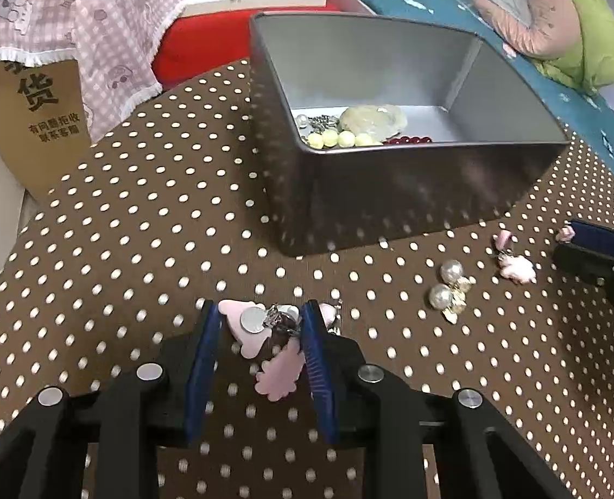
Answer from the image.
The range from the camera to the point at <53, 357> is 11.3 centimeters.
The range from the camera to the point at <227, 408> is 12.0 centimeters.
The range from the camera to the point at <196, 83> is 19.8 centimeters.
The range from the camera to the point at <463, 122> is 20.5 centimeters.
The range from the camera to the point at <70, 220> is 14.2 centimeters.
The range from the camera to the point at <116, 115> is 58.9 centimeters.
